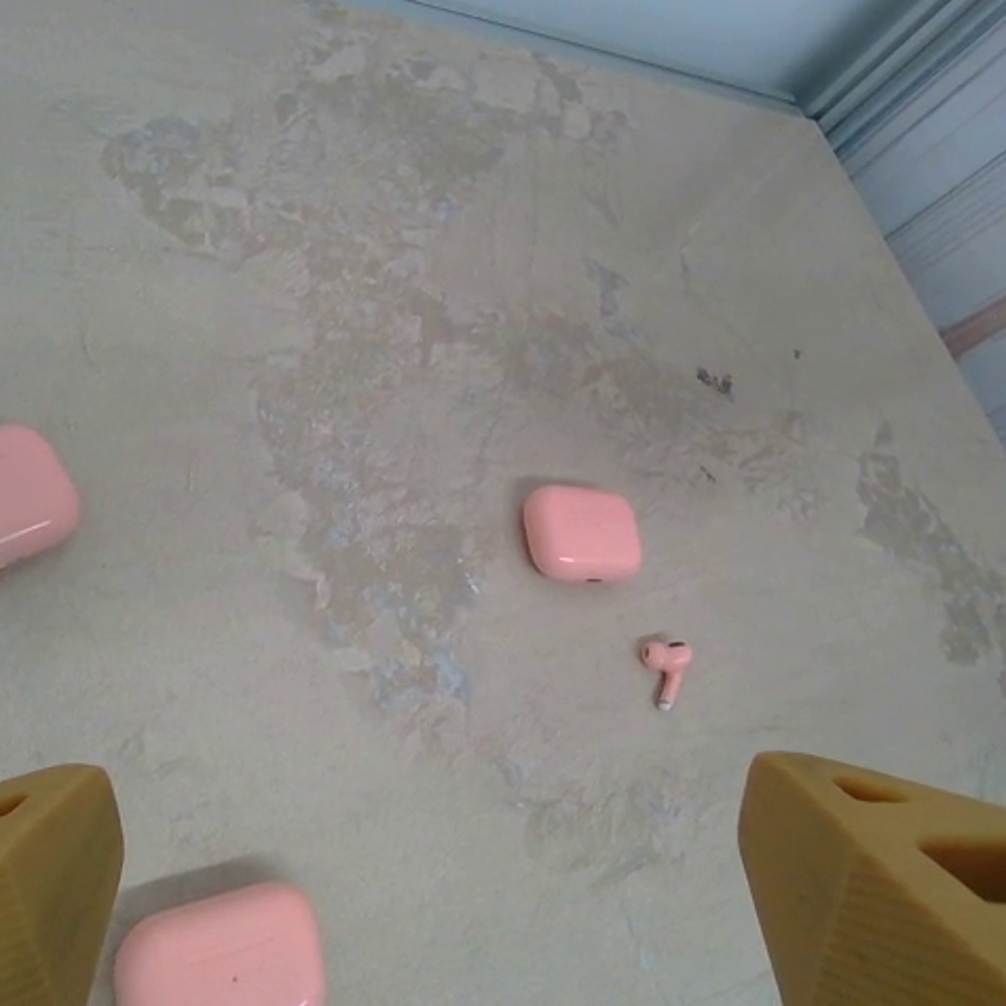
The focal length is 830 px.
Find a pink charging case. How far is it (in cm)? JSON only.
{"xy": [244, 947], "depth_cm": 24.0}
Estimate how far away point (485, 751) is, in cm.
32.6
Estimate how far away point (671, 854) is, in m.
0.346
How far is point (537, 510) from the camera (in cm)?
37.2
